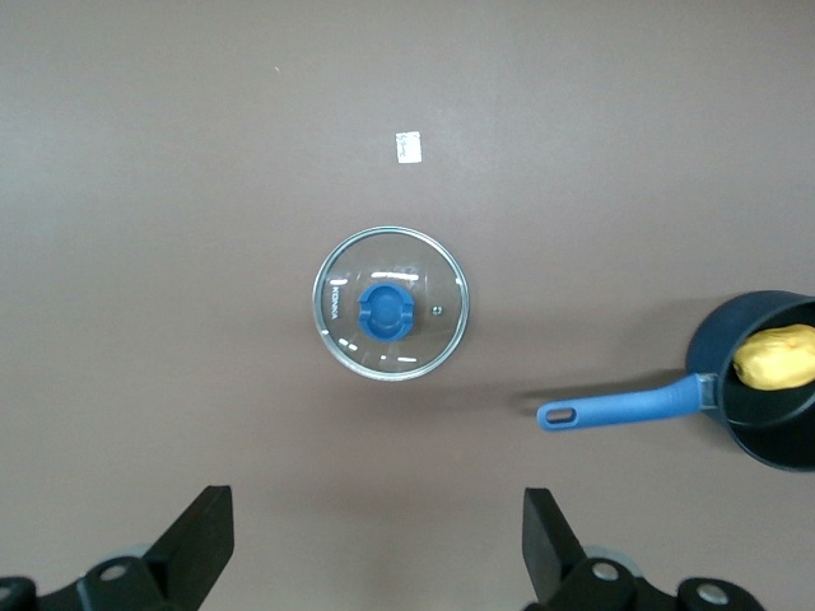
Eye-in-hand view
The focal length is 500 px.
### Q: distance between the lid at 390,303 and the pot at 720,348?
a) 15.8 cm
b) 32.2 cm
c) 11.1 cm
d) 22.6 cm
b

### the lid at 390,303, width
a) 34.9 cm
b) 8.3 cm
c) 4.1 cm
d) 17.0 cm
d

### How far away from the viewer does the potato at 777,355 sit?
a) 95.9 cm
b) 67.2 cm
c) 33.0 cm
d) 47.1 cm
d

